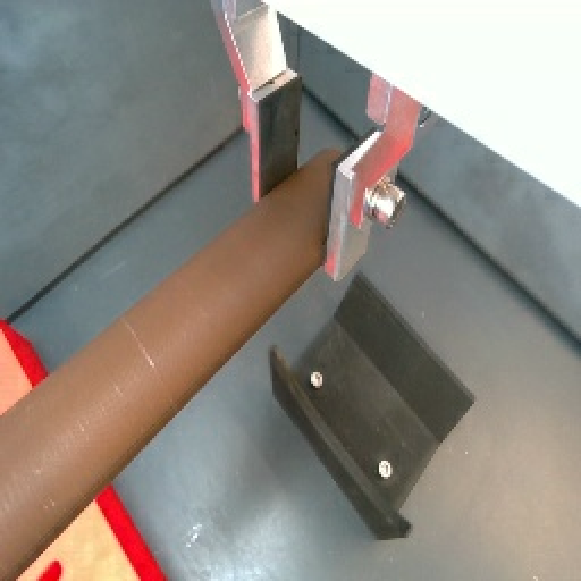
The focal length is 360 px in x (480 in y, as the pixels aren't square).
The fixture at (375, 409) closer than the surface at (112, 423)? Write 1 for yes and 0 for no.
0

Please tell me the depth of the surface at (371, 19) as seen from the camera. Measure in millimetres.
74 mm

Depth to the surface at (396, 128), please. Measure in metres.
0.110 m

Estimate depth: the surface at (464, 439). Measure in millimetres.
295 mm

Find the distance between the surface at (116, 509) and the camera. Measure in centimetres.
26.2 cm

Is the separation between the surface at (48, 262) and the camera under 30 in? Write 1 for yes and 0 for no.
1

